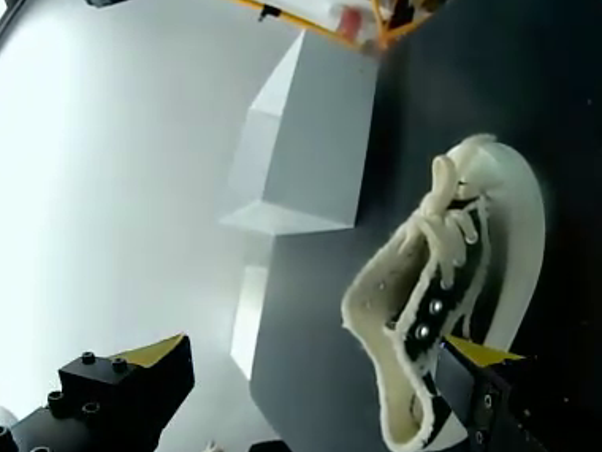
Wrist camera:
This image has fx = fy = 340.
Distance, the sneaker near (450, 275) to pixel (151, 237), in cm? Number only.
152.9
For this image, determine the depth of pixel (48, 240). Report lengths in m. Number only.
1.296
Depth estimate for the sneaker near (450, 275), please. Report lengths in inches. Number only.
7.7
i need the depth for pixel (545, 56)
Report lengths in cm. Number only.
21.1
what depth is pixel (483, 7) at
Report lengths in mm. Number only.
291
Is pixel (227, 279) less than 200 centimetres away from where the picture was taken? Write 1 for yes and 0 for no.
1
